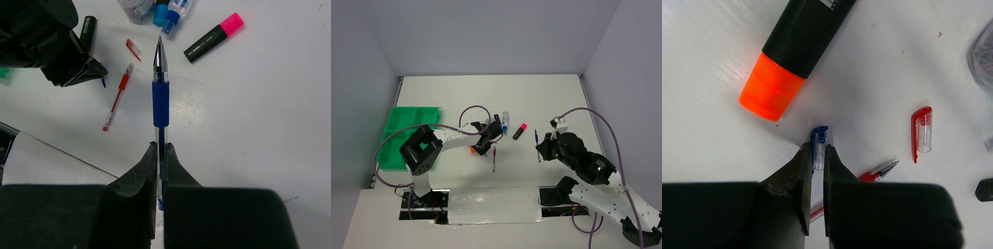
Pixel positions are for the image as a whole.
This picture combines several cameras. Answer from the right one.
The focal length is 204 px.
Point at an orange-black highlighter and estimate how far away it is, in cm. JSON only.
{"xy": [801, 36], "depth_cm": 9.7}
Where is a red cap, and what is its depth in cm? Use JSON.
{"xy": [921, 132], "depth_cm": 15.0}
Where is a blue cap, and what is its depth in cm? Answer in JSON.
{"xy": [818, 140], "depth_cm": 14.1}
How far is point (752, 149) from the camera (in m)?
0.15
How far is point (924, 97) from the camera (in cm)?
13.9
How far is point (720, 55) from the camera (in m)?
0.11
